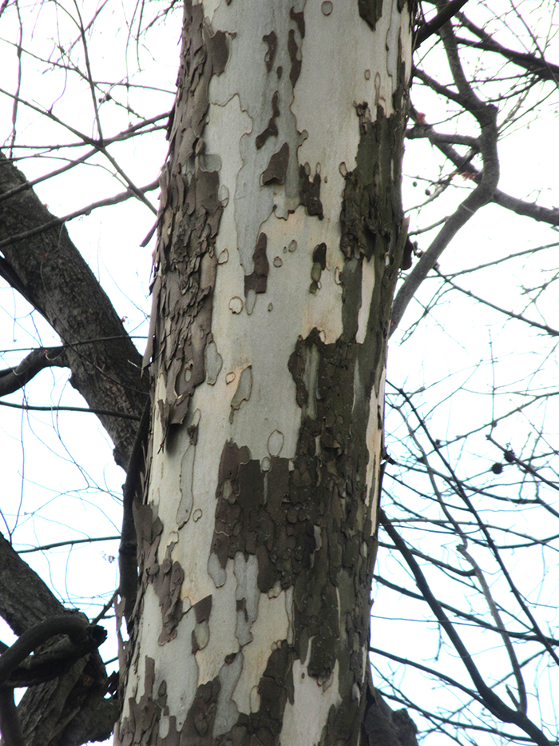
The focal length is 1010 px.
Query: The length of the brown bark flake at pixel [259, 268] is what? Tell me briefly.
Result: Looks like 0.11 meters.
